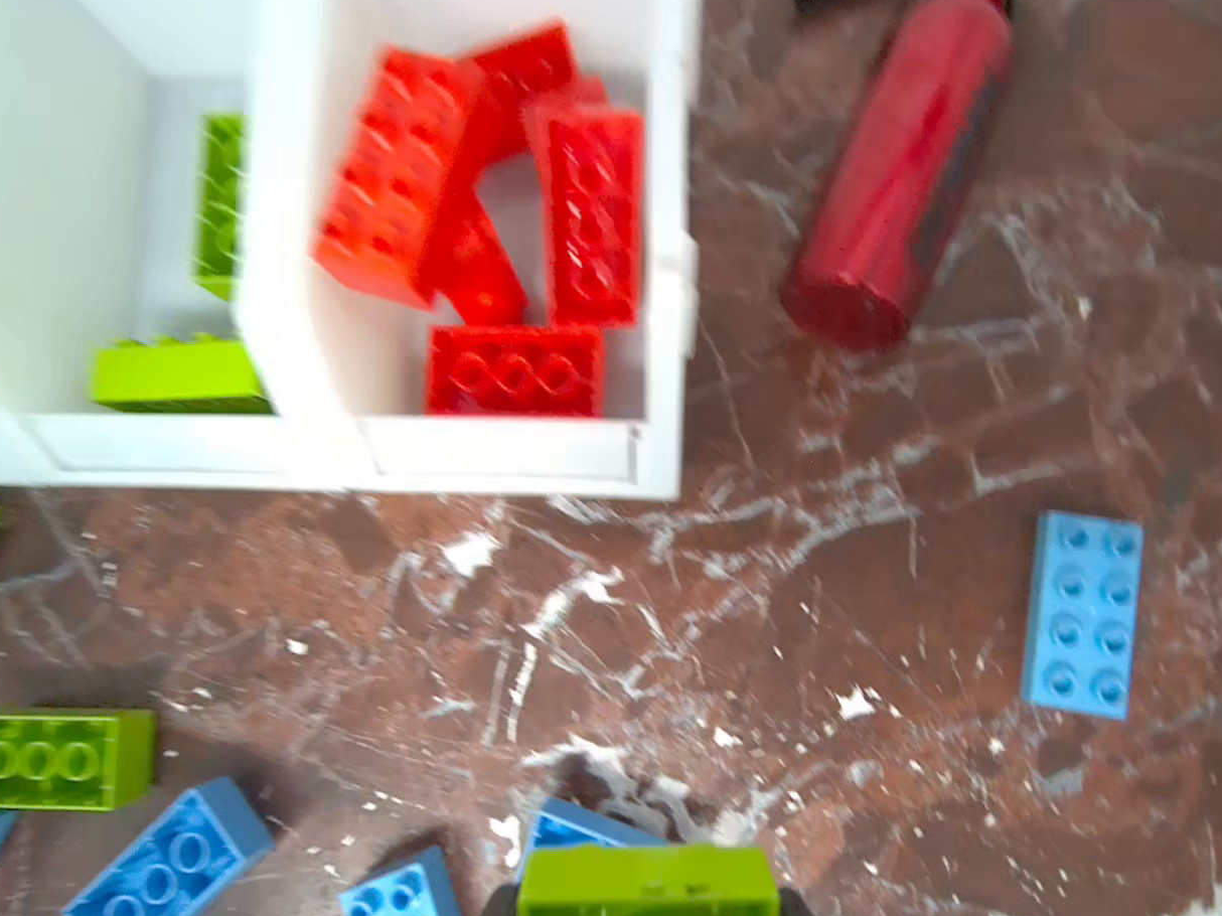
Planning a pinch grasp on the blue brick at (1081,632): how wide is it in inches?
1.4 inches.
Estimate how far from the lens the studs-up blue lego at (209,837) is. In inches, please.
9.8 inches.
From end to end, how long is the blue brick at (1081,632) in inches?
2.5 inches.
